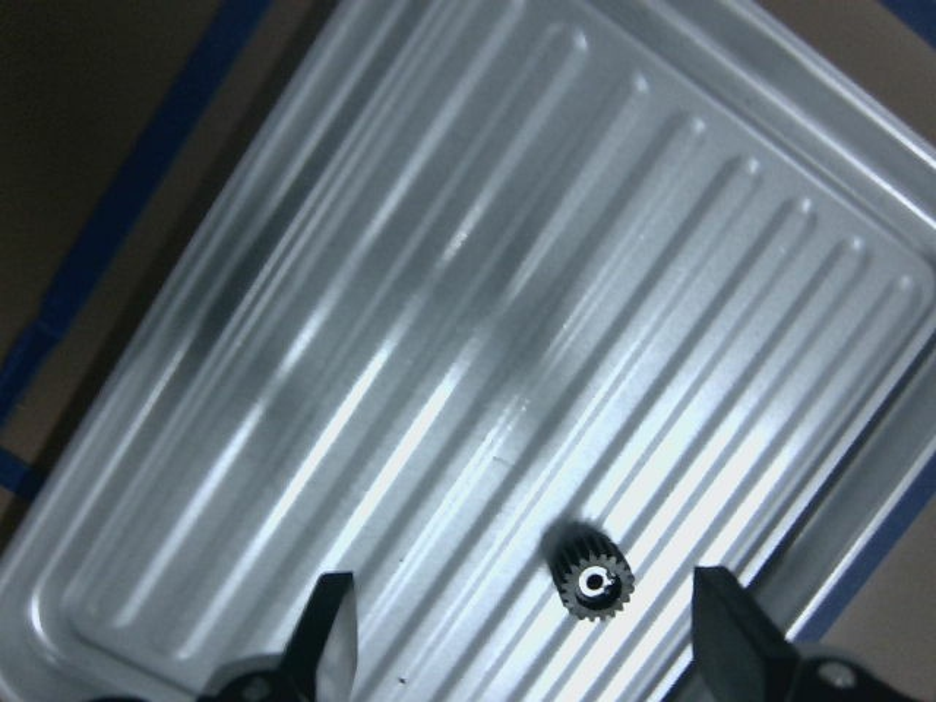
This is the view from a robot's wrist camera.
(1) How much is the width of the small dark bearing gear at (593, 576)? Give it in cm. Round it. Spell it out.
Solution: two centimetres
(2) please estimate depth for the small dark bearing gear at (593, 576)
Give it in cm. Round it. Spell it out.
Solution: twenty centimetres
